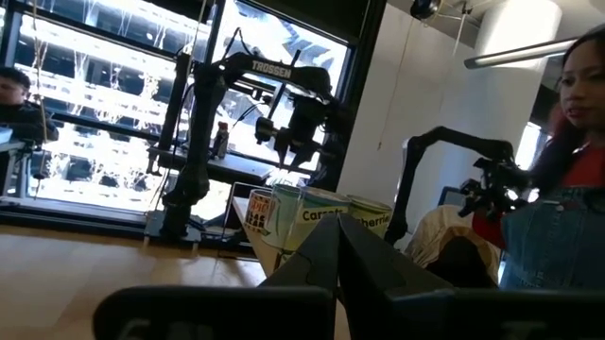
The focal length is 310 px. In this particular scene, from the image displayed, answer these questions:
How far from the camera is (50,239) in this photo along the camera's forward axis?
1.918 feet

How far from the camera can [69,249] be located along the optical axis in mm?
568

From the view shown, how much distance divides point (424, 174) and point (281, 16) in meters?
1.983

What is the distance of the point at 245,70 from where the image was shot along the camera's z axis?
0.711 meters

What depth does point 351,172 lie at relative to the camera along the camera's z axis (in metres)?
2.677

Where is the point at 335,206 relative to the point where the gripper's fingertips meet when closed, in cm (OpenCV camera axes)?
(2.5, 2.0, 25.4)

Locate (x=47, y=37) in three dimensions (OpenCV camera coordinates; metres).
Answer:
(-2.030, -1.071, 2.381)

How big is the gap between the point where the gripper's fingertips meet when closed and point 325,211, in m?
0.253

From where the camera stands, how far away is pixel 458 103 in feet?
9.525

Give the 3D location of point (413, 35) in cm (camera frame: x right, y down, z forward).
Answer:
(97.8, -124.6, 274.4)

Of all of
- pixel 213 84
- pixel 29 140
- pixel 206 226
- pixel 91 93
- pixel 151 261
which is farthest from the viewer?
pixel 91 93

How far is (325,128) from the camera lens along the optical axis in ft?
2.301

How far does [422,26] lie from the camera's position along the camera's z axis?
2.758m

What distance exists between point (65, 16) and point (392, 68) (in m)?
2.717

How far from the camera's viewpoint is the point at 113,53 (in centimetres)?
252.0

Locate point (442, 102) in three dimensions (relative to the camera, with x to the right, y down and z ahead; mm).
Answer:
(1298, -667, 2870)

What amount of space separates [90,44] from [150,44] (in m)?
0.455

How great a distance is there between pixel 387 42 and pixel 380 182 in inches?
48.72

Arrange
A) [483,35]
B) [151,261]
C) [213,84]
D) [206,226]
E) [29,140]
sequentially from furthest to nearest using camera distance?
[483,35]
[29,140]
[206,226]
[213,84]
[151,261]

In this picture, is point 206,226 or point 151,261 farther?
point 206,226

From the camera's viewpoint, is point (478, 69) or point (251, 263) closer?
point (251, 263)

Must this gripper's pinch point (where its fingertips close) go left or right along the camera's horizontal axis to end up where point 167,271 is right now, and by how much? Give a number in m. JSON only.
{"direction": "left", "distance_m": 0.276}

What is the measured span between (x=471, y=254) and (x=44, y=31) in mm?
3410

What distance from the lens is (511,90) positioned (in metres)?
2.685

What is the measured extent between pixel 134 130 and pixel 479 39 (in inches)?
127.80

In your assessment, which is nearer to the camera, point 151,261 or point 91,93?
point 151,261

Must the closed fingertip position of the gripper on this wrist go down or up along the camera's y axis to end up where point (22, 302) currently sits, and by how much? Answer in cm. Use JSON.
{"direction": "down", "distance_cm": 15.3}
